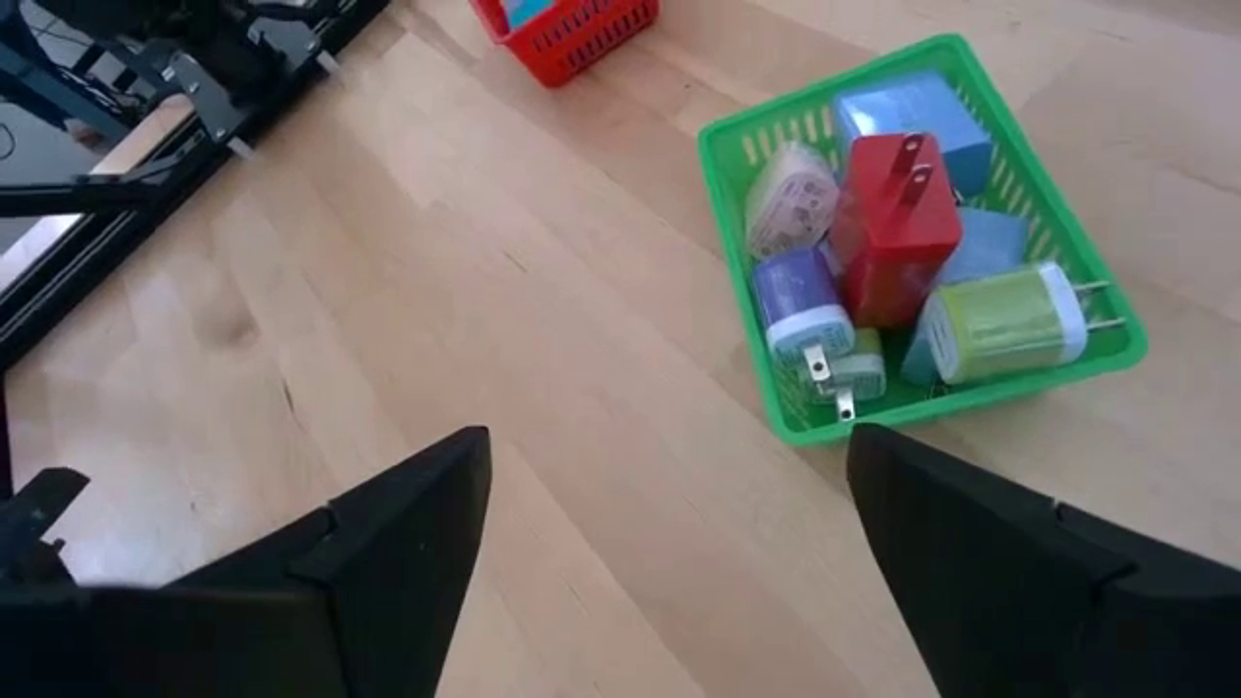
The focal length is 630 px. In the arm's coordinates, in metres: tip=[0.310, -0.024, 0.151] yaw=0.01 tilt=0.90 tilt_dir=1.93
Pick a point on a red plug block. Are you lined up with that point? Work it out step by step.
Red plug block: at (894, 239)
Spot straight below the gripper: (815, 569)
Gap right in the image ≈ 0.047 m
Gap up in the image ≈ 0.085 m
Image right, in the arm's axes = (cos(yaw), sin(yaw)) = (cos(0.01), sin(0.01)) = (1.000, 0.010)
Image up, in the arm's axes = (-sin(yaw), cos(yaw)) = (-0.010, 1.000)
Move = gap right × image right + gap up × image up = 0.047 × (1.000, 0.010) + 0.085 × (-0.010, 1.000) = (0.046, 0.085) m
Goal = tip + move = (0.310, -0.024) + (0.046, 0.085) = (0.356, 0.061) m
Distance to move = √(0.046² + 0.085²) = 0.097 m
Lined up (within 0.02 m)? 0.097 ≥ 0.02, so no
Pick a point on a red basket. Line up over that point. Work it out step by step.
Red basket: at (553, 59)
Spot straight below the gripper: (815, 569)
Gap right in the image ≈ -0.117 m
Gap up in the image ≈ 0.312 m
Image right, in the arm's axes = (cos(yaw), sin(yaw)) = (cos(0.01), sin(0.01)) = (1.000, 0.010)
Image up, in the arm's axes = (-sin(yaw), cos(yaw)) = (-0.010, 1.000)
Move = gap right × image right + gap up × image up = -0.117 × (1.000, 0.010) + 0.312 × (-0.010, 1.000) = (-0.120, 0.311) m
Goal = tip + move = (0.310, -0.024) + (-0.120, 0.311) = (0.190, 0.287) m
Distance to move = √((-0.120)² + 0.311²) = 0.333 m
Lined up before the move (within 0.02 m)? 0.333 ≥ 0.02, so no
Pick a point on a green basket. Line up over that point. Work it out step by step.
Green basket: at (739, 142)
Spot straight below the gripper: (815, 569)
Gap right in the image ≈ -0.002 m
Gap up in the image ≈ 0.174 m
Image right, in the arm's axes = (cos(yaw), sin(yaw)) = (cos(0.01), sin(0.01)) = (1.000, 0.010)
Image up, in the arm's axes = (-sin(yaw), cos(yaw)) = (-0.010, 1.000)
Move = gap right × image right + gap up × image up = -0.002 × (1.000, 0.010) + 0.174 × (-0.010, 1.000) = (-0.004, 0.174) m
Goal = tip + move = (0.310, -0.024) + (-0.004, 0.174) = (0.306, 0.150) m
Distance to move = √((-0.004)² + 0.174²) = 0.174 m
Lined up before the move (within 0.02 m)? 0.174 ≥ 0.02, so no
